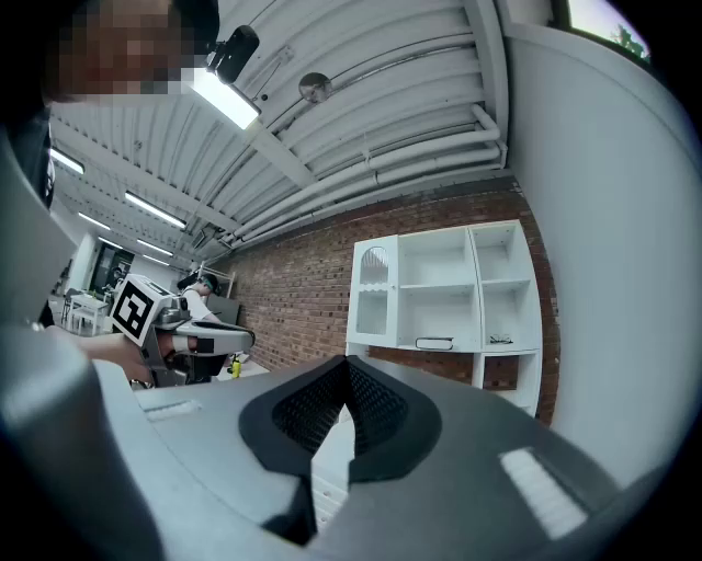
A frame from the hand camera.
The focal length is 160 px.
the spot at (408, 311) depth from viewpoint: 103 cm
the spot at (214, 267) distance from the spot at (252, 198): 295 cm
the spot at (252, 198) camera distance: 207 cm
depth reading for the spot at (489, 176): 103 cm
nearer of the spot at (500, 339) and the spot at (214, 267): The spot at (500, 339)
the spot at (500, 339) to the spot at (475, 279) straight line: 38 cm
